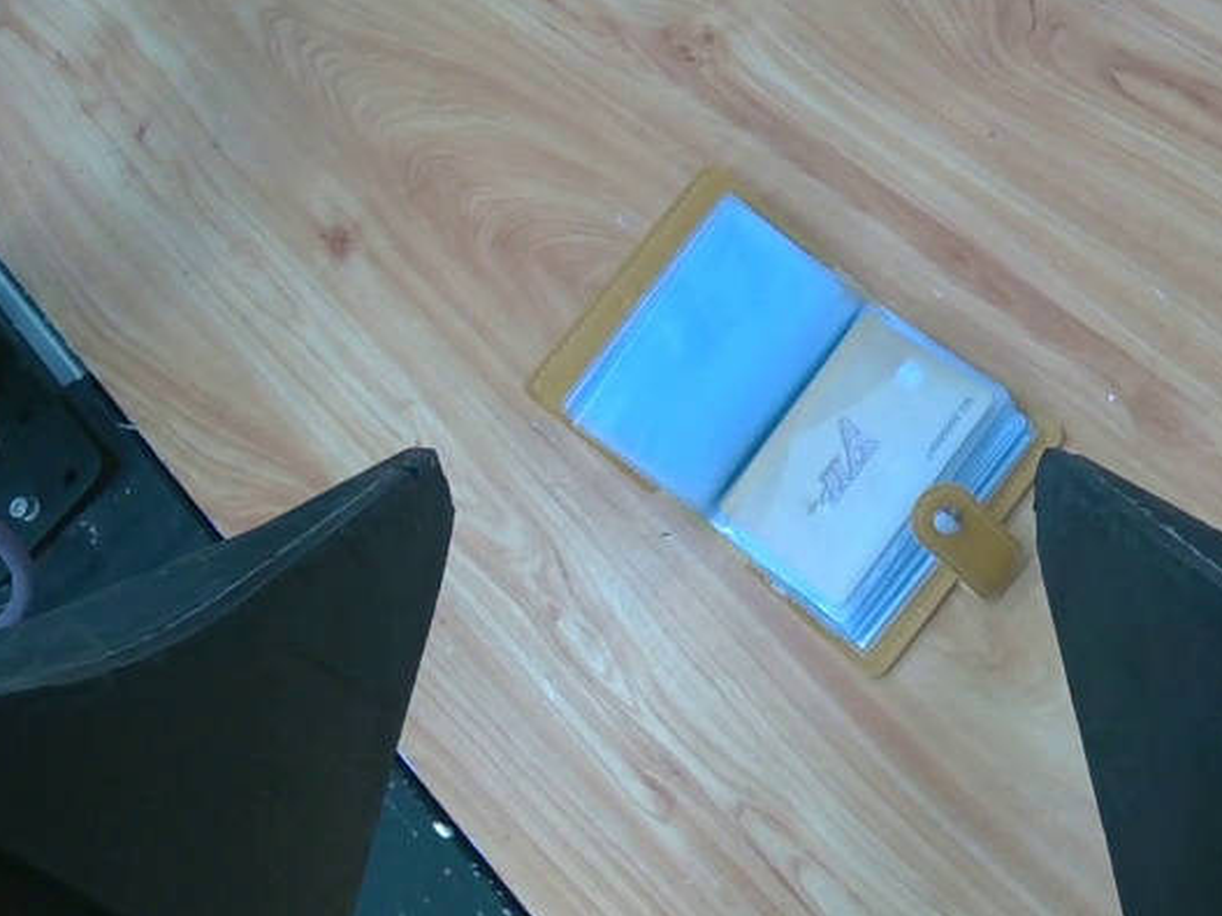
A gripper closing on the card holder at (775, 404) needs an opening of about 3.7 in.
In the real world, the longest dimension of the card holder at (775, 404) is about 6.5 in.
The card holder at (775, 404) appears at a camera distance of 13.5 in.
